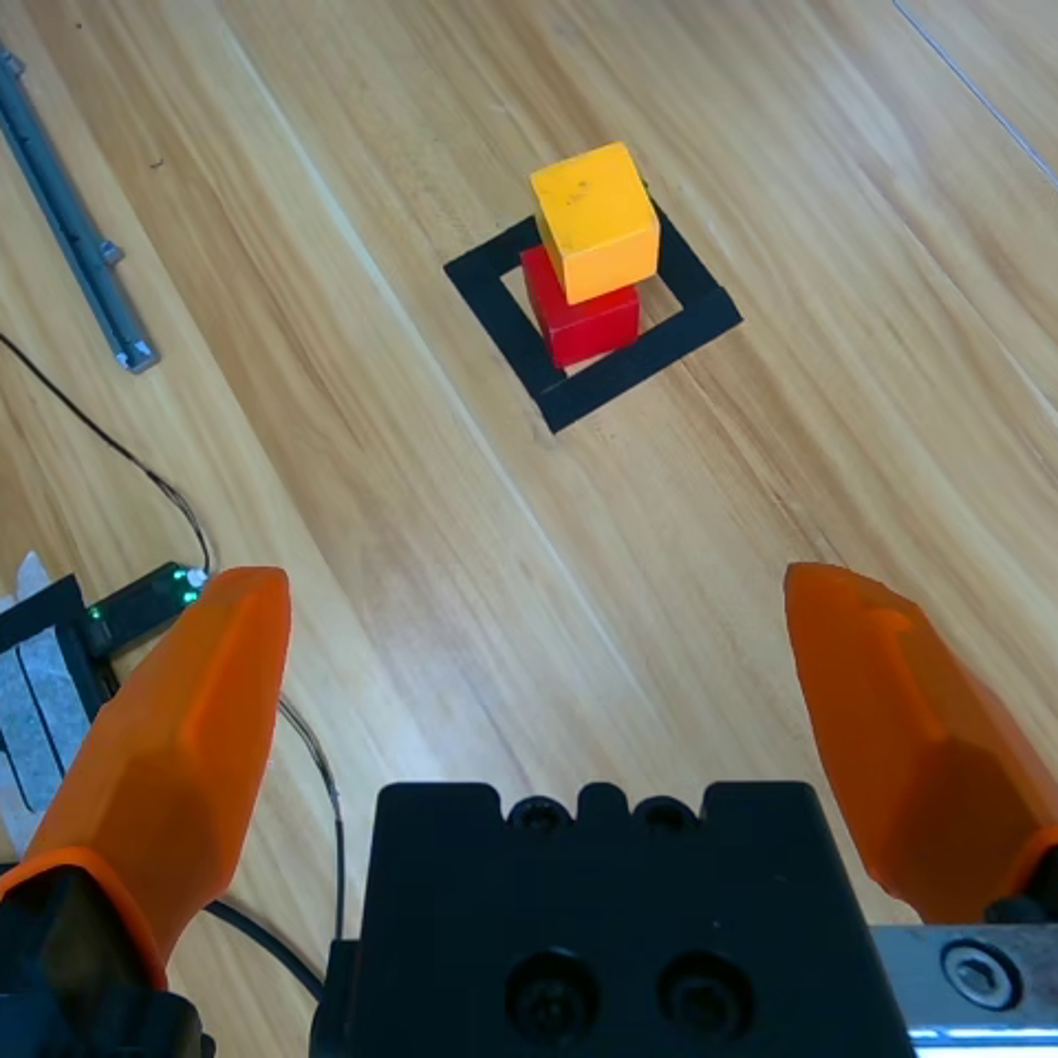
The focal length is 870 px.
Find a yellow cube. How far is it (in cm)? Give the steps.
Location: (600, 230)
Edges: (573, 157), (621, 287)
Apparent size = sqrt((621 - 573)**2 + (287 - 157)**2) = 139 px
True size ~ 5.3 cm
Distance from the camera = focal length * true size / apparent size = 870 * 5.3 / 139 = 33.2 cm
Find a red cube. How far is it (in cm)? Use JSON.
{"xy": [589, 329], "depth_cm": 37.3}
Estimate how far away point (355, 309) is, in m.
0.420
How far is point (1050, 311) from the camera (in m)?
0.381
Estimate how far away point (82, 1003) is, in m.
0.078
